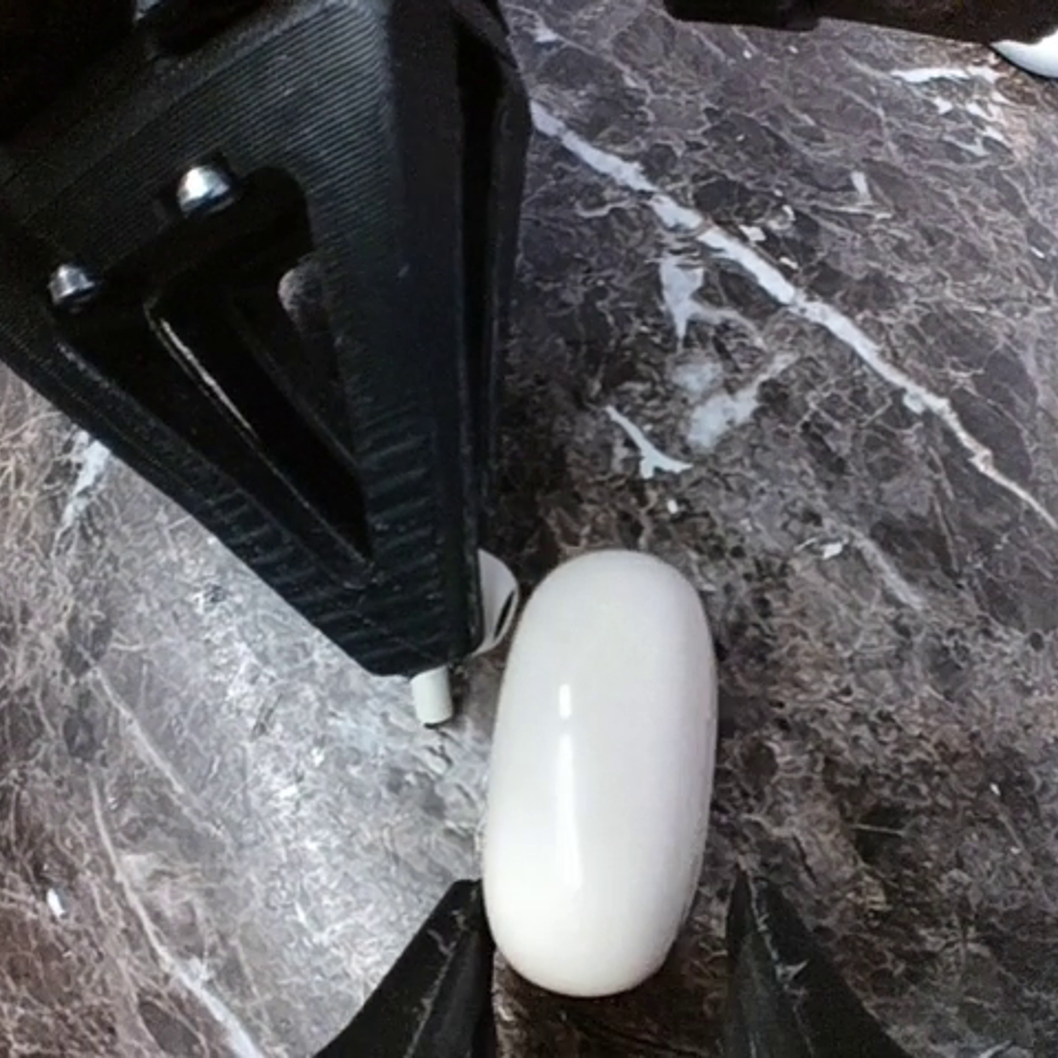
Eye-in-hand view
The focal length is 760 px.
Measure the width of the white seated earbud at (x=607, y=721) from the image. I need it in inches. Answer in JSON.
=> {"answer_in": 1.0}
